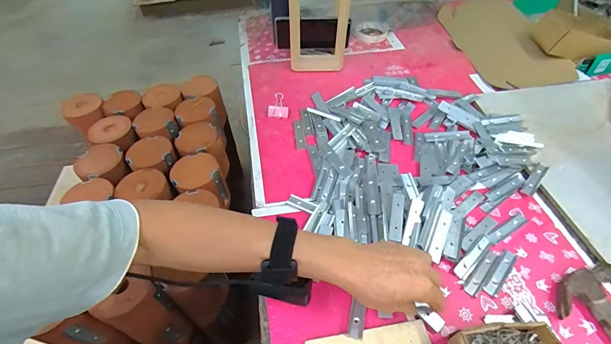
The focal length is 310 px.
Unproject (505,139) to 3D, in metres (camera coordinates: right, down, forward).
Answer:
(0.369, -0.060, 0.576)

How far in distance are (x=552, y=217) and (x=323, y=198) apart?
35.5 cm

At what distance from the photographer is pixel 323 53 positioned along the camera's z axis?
722 mm

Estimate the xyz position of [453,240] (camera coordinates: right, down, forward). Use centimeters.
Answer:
(21.1, 9.7, 44.4)

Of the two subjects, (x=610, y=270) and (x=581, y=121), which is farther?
(x=581, y=121)

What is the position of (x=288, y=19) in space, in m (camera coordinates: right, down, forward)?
(-0.037, -0.321, 0.660)

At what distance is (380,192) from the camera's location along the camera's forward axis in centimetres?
49.4

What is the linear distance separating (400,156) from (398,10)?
2.018ft

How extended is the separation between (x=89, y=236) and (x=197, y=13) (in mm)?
2677

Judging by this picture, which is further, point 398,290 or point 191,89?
point 191,89

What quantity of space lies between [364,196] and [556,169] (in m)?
0.343

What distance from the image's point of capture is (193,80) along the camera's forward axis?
688mm

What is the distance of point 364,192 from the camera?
19.40 inches

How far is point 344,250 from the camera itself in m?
0.317

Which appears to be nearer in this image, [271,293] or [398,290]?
[398,290]

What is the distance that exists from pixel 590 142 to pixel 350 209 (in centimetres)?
48.4

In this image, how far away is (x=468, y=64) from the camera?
2.472 feet

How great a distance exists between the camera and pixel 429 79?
72.5 centimetres

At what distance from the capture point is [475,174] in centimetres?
52.7

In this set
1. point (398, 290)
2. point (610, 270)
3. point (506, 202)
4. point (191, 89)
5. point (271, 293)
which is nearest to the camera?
point (398, 290)

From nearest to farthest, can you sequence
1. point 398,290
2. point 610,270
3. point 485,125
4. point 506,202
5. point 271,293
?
point 398,290 → point 271,293 → point 610,270 → point 506,202 → point 485,125

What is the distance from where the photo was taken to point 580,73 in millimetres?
689

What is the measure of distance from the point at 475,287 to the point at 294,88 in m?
0.511
